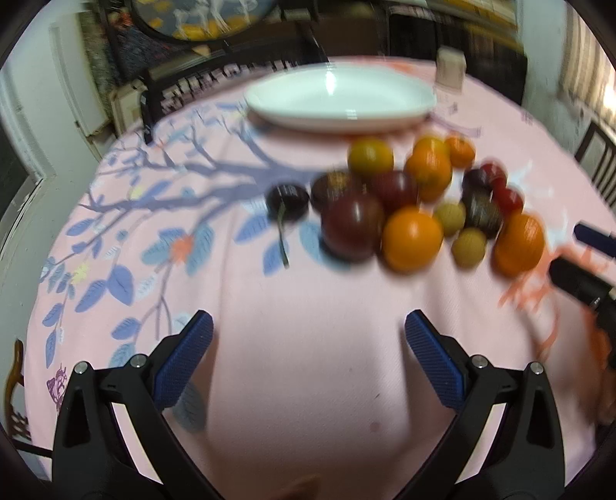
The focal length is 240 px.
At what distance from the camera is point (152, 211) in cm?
19.6

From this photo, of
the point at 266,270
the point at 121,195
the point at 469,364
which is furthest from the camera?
the point at 121,195

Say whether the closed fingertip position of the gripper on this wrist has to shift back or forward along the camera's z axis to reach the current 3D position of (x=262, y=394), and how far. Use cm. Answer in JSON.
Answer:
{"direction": "back", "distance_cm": 2.7}

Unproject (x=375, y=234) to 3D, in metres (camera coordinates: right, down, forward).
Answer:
(0.038, -0.005, 0.128)

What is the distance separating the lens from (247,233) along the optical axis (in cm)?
16.5

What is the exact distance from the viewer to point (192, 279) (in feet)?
0.48

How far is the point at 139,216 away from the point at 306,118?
0.631 ft

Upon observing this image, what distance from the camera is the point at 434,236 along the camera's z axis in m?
0.12

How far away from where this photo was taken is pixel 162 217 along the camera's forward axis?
0.19m

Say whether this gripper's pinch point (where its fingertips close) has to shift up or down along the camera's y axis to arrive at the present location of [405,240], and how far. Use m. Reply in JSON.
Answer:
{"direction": "up", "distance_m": 0.036}

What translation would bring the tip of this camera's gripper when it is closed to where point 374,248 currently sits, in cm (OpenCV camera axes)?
(3.9, -3.2, 0.2)

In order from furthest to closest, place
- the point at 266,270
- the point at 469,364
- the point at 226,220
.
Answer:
the point at 226,220 → the point at 266,270 → the point at 469,364

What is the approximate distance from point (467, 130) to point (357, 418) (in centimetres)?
34.4

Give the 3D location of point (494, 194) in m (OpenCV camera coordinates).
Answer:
(0.157, -0.041, 0.150)

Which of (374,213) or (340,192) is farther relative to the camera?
(340,192)

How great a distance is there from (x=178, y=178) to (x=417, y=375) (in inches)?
10.62

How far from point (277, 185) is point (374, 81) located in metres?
0.31

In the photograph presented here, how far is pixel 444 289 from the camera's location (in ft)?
0.42

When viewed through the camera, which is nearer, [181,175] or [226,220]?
[226,220]

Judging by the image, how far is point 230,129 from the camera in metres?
0.27

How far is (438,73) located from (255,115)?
15.47 inches

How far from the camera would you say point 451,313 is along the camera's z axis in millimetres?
118

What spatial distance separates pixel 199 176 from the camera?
21.6 centimetres

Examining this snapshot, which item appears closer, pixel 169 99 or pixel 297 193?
pixel 297 193

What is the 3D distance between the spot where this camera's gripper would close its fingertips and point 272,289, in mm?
24

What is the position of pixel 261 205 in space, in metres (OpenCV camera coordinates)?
(-0.036, -0.030, 0.181)

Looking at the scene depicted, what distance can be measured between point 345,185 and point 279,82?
28.0 centimetres
